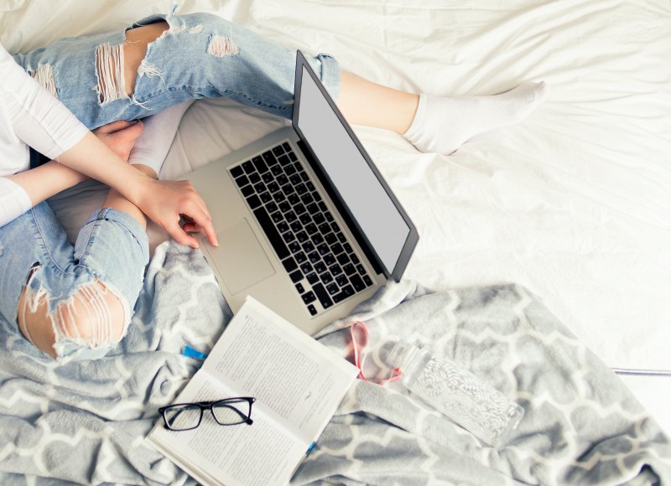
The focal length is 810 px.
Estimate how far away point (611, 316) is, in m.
1.33
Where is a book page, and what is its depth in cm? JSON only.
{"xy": [280, 369], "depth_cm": 123.9}
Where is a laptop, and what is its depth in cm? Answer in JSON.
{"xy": [304, 217], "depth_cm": 132.6}
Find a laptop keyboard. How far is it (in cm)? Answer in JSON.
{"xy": [301, 229], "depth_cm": 131.9}
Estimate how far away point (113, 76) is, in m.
1.30
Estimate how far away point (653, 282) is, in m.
1.35
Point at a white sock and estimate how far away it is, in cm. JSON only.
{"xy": [469, 116], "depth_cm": 143.5}
